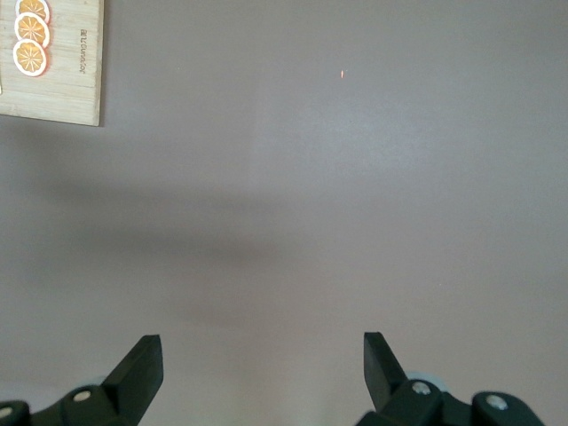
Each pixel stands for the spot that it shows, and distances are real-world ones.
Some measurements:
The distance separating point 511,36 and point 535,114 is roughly 5 inches.
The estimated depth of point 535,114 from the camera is 23 inches.
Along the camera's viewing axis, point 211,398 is 27 inches out.
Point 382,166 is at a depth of 24 inches.
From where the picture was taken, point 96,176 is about 24 inches away.
